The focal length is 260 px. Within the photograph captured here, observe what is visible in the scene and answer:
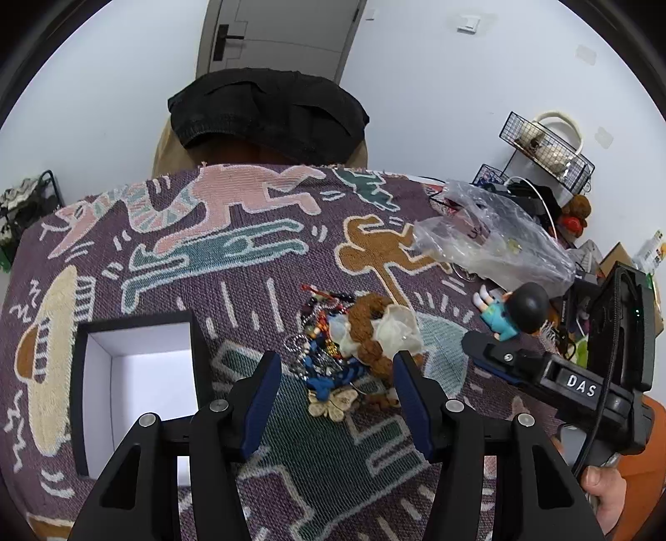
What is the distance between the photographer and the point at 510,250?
297 mm

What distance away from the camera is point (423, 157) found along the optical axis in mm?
927

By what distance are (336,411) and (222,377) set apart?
0.096 metres

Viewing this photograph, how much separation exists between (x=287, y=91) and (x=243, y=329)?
53.9 centimetres

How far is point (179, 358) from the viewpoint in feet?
0.589

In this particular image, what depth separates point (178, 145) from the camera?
0.387 meters

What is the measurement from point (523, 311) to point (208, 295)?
343 millimetres

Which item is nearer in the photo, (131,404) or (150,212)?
(131,404)

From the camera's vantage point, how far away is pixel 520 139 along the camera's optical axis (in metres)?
0.470

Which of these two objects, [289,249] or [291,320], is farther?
[289,249]

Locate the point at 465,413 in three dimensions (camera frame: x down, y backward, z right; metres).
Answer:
(0.040, -0.068, 0.042)

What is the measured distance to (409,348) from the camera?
0.695ft

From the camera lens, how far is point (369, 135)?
1173mm

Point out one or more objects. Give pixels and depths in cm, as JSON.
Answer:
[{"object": "patterned cloth", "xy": [250, 258], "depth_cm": 26.7}]

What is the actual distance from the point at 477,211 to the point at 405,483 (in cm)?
38.0

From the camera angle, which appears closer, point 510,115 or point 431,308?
point 431,308

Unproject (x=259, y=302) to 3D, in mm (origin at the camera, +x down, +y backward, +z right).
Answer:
(12, -239, -73)

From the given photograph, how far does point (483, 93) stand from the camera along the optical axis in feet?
1.908
